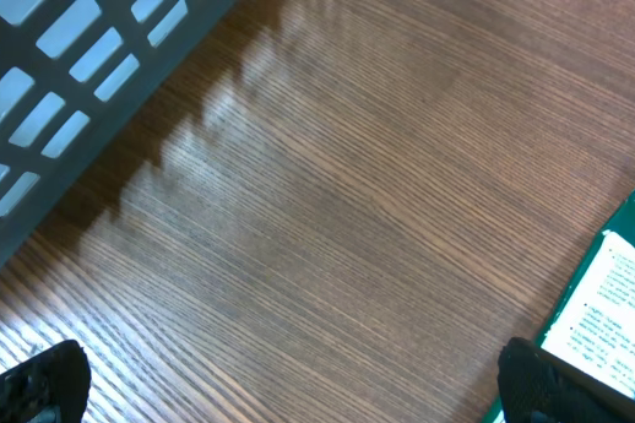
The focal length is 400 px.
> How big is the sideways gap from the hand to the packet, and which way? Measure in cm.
right: 16.5 cm
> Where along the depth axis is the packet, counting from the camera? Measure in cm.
about 20.2 cm
